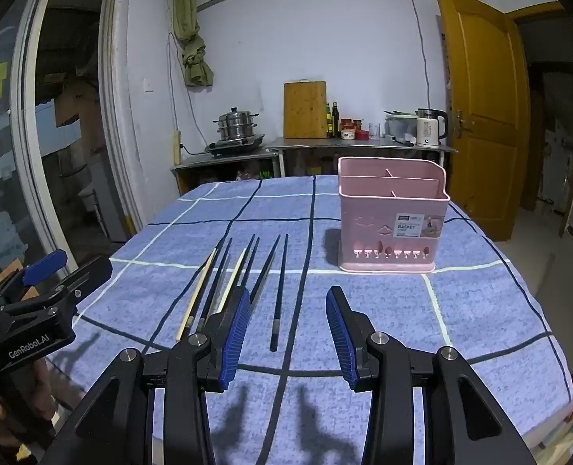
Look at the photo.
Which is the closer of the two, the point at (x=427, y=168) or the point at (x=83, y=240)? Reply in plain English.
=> The point at (x=427, y=168) is nearer the lens.
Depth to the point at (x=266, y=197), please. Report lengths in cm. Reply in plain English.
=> The point at (x=266, y=197) sits about 61 centimetres away.
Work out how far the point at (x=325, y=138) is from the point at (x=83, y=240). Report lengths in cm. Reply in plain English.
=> The distance is about 276 centimetres.
